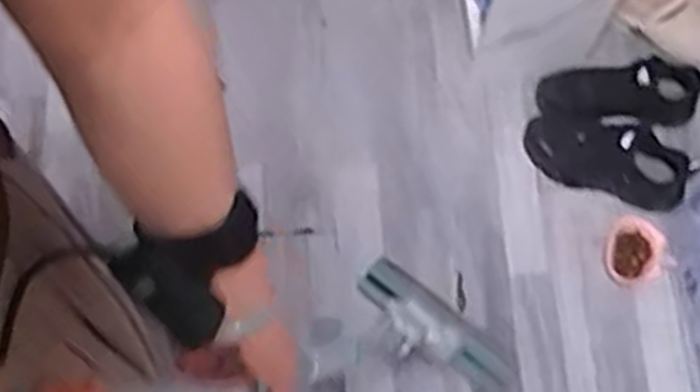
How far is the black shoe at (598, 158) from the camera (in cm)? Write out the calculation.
Edges: (524, 130), (689, 181)
Actual span across the view ≈ 28.1 cm
Span in pixels = √((689 - 524)² + (181 - 130)²) = 173 px
Focal length ≈ 900 px
Distance = focal length × actual span / span in pixels = 900 × 28.1 / 173 = 146.2 cm
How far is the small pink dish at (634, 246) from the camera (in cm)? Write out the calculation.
Edges: (630, 214), (630, 287)
Actual span across the view ≈ 11.5 cm
Span in pixels = 287 - 214 = 73 px
Distance = focal length × actual span / span in pixels = 900 × 11.5 / 73 = 141.8 cm
